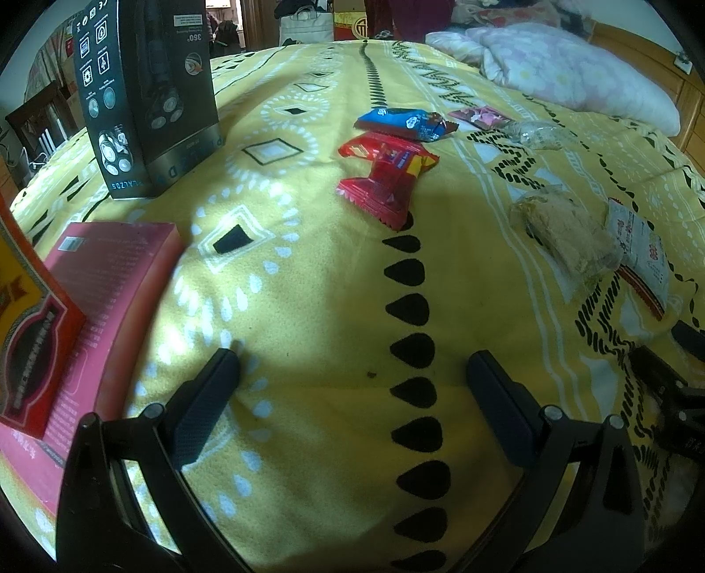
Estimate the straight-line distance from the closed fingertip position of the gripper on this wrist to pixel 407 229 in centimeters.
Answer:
7.5

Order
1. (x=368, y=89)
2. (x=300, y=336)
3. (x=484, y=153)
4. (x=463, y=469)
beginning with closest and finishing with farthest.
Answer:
(x=463, y=469)
(x=300, y=336)
(x=484, y=153)
(x=368, y=89)

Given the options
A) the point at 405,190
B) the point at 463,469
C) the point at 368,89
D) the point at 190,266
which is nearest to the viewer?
the point at 463,469

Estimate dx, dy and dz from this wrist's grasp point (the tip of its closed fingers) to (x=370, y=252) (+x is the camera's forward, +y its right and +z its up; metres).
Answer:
(0.006, 0.012, 0.050)

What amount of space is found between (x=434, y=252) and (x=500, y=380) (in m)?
0.078

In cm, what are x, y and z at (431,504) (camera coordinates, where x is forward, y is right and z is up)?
(7.0, 3.1, -8.1)

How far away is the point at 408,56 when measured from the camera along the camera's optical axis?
22.20 inches

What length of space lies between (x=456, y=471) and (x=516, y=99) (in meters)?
0.584

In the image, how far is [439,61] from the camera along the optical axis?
53.6 centimetres

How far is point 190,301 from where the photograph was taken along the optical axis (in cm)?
11.9

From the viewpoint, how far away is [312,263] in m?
0.132

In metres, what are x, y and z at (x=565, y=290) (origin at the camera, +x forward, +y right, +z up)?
(0.121, 0.130, -0.005)

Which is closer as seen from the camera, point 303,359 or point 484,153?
point 303,359

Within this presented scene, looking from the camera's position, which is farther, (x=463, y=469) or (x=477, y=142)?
(x=477, y=142)

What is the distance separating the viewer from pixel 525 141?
0.227 metres

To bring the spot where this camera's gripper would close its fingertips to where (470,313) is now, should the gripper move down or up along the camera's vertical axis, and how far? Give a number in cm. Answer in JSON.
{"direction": "up", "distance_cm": 2.0}

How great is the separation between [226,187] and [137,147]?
0.081 m

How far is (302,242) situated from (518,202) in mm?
158

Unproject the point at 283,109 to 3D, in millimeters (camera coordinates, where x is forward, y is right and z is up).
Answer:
(263, -75, 202)

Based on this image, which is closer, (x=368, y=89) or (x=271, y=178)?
(x=271, y=178)

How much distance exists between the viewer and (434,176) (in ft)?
0.597

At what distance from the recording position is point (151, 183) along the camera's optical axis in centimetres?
15.5

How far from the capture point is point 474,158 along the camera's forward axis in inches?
8.09

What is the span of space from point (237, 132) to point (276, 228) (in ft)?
0.546

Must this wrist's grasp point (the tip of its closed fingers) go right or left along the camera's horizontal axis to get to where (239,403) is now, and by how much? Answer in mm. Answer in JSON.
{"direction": "left", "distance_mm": 42}

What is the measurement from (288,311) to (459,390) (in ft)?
0.264

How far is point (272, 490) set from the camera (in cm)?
7.3
